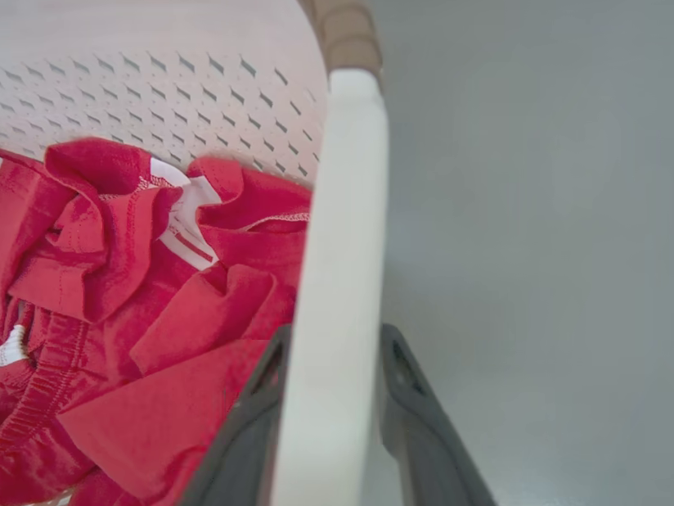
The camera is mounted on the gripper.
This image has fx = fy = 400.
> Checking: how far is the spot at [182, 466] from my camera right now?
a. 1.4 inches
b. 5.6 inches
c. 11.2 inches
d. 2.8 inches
b
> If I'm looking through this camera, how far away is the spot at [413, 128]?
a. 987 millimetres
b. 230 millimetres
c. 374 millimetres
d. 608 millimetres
b
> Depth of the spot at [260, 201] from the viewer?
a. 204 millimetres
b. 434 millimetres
a
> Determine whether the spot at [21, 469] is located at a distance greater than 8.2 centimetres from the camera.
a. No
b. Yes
b
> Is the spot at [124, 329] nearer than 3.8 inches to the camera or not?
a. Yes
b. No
b
